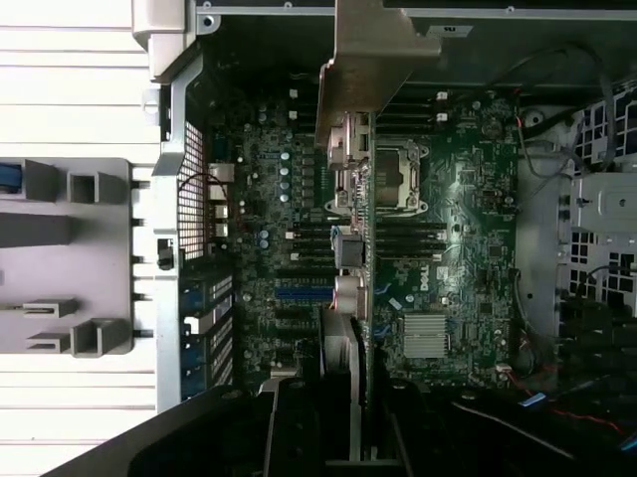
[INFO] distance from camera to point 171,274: 24.6cm
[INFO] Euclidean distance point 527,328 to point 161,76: 40.4cm
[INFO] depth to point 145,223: 41.3cm
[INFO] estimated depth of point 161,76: 24.6cm
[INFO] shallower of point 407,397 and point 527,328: point 407,397
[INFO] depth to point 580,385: 29.7cm
